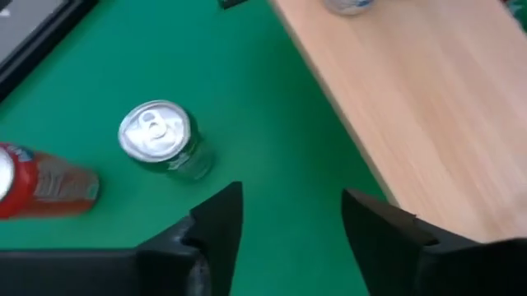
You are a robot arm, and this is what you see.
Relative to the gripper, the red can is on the left.
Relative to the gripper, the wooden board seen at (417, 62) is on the right.
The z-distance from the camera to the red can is 22.9 centimetres.
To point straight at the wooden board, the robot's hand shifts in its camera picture up.
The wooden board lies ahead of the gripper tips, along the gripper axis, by 14.4 centimetres.
